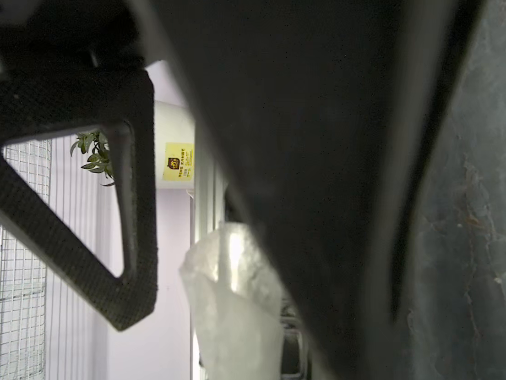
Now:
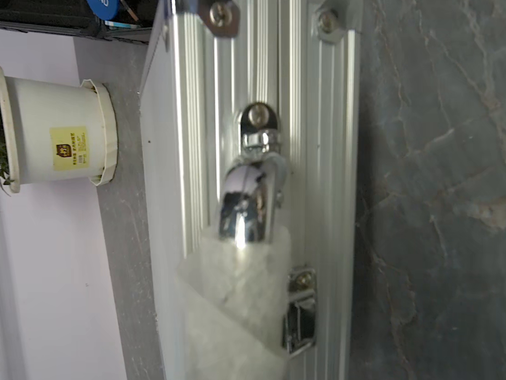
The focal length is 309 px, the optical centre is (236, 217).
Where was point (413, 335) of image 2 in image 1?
out of view
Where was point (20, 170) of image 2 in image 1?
hidden
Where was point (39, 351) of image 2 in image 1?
[120, 340]
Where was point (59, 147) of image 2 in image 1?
[170, 160]
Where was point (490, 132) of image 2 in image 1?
out of view
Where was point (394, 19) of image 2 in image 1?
out of view
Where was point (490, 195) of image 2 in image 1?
out of view
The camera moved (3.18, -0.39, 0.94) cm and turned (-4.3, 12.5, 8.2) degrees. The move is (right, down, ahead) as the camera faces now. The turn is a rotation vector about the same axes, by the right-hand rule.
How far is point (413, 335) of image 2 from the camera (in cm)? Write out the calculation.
Match in image 1: out of view, so can't triangulate
Estimated depth ≈ 17.1 cm
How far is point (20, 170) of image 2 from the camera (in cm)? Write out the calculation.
Match in image 1: hidden, so can't triangulate
Estimated depth ≈ 42.8 cm
